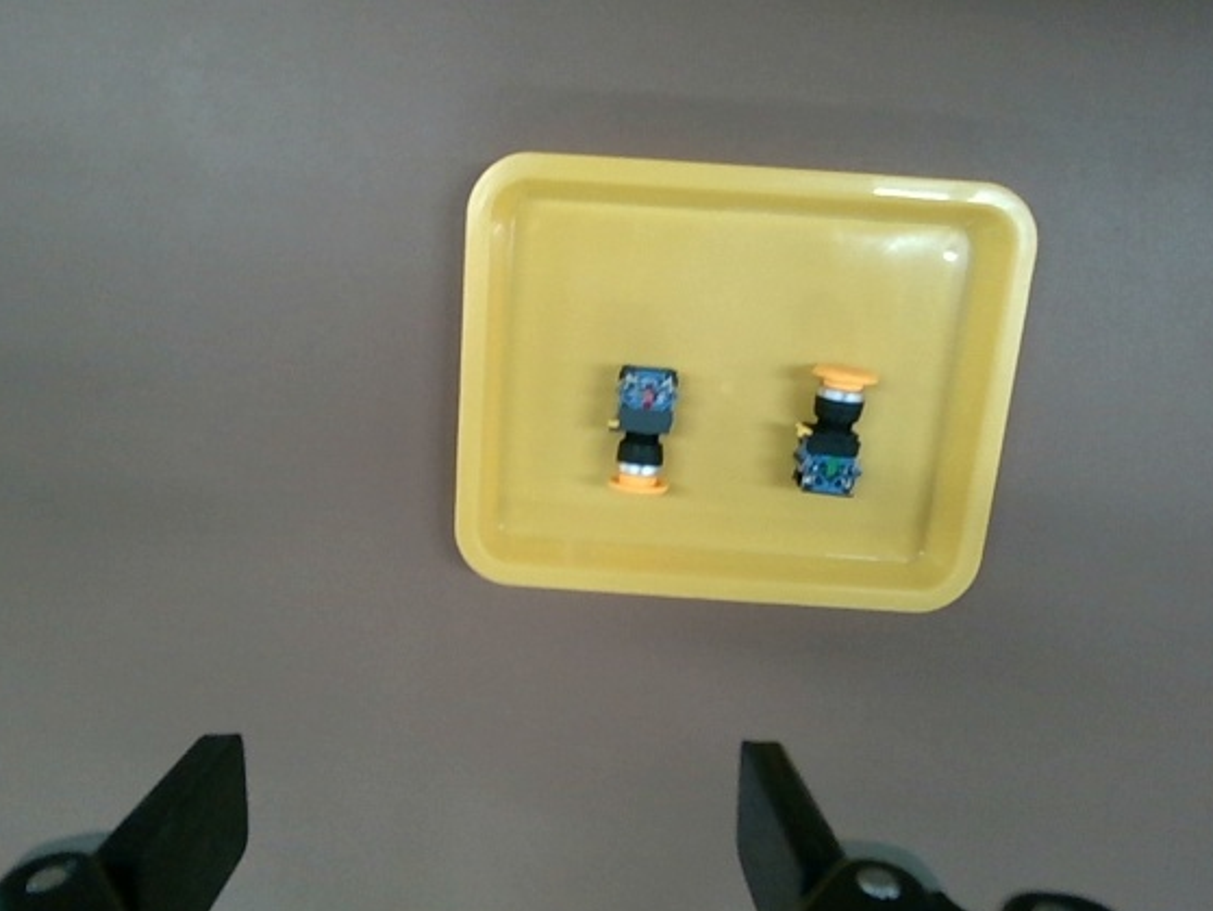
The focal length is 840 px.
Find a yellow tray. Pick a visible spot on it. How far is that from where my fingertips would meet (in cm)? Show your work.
Where the fingertips would meet: pixel (500, 759), depth ≈ 16.4 cm
Yellow tray: pixel (740, 277), depth ≈ 52.2 cm
Ahead = object depth − fingertip depth = 52.2 − 16.4 = 35.8 cm
Right of the fingertips ≈ 12.5 cm
Down from the fingertips ≈ -16.9 cm
Straight-line distance = √(ahead² + right² + down²) = √(35.8² + 12.5² + (-16.9)²) = 41.5 cm
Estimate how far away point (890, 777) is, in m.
0.587
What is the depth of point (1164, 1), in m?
0.481
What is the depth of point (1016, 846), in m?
0.596
